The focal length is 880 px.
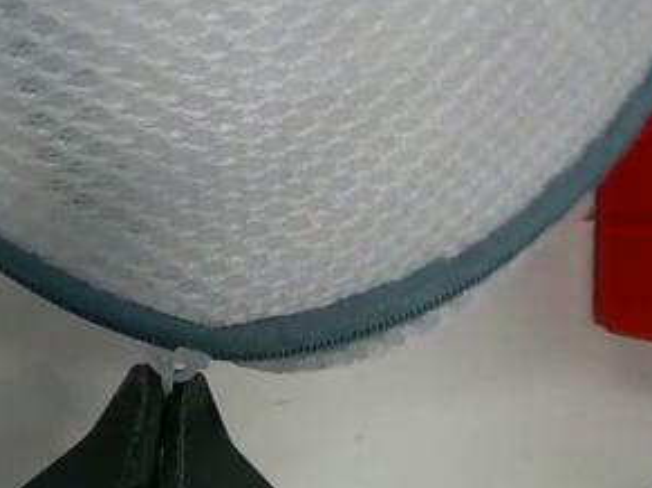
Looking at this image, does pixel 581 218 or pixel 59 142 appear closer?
pixel 59 142

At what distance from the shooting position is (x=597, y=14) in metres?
0.136

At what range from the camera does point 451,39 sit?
0.411 feet

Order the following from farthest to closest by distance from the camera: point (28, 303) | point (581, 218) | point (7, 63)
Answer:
point (581, 218) → point (28, 303) → point (7, 63)

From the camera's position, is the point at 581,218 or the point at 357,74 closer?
the point at 357,74

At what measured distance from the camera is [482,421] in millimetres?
327

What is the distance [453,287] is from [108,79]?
63 mm

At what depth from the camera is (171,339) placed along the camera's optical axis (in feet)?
0.426

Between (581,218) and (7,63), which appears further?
(581,218)

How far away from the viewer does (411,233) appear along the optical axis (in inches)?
5.24

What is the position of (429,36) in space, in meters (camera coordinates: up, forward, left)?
(0.028, 0.123, -0.014)

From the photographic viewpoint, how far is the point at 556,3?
13.2cm

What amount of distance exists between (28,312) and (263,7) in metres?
0.122

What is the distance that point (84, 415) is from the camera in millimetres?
218

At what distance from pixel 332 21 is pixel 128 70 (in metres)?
0.027

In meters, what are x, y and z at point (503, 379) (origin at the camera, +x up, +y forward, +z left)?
(-0.050, 0.332, -0.064)

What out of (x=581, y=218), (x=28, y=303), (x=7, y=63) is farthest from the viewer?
(x=581, y=218)

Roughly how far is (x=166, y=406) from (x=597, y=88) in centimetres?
8.1

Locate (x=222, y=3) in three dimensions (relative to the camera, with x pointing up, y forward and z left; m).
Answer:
(0.031, 0.112, 0.013)

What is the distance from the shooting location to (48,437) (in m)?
0.212

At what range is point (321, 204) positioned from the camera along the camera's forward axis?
0.126 m

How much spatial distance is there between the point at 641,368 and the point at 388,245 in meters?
0.299

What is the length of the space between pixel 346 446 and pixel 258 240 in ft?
0.556
